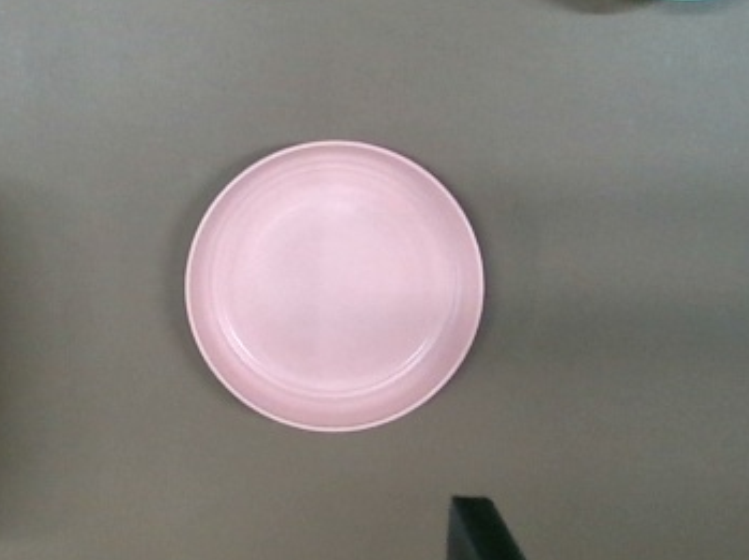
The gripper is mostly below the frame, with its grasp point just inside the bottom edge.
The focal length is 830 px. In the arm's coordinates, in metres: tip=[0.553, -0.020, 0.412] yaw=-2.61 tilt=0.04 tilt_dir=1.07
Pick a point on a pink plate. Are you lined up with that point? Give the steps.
Pink plate: pixel (333, 280)
Where the gripper would land: (264, 250)
Error right in the image ≈ 0.047 m
Error up in the image ≈ -0.021 m
Image right, in the arm's axes = (cos(yaw), sin(yaw)) = (cos(-2.61), sin(-2.61)) = (-0.862, -0.507)
Image up, in the arm's axes = (-sin(yaw), cos(yaw)) = (0.507, -0.862)
Move = error right × image right + error up × image up = 0.047 × (-0.862, -0.507) + (-0.021) × (0.507, -0.862) = (-0.051, -0.006) m
Goal = tip + move = (0.553, -0.020) + (-0.051, -0.006) = (0.502, -0.026) m
Distance to move = √((-0.051)² + (-0.006)²) = 0.051 m
Lined up (within 0.02 m)? 0.051 ≥ 0.02, so no
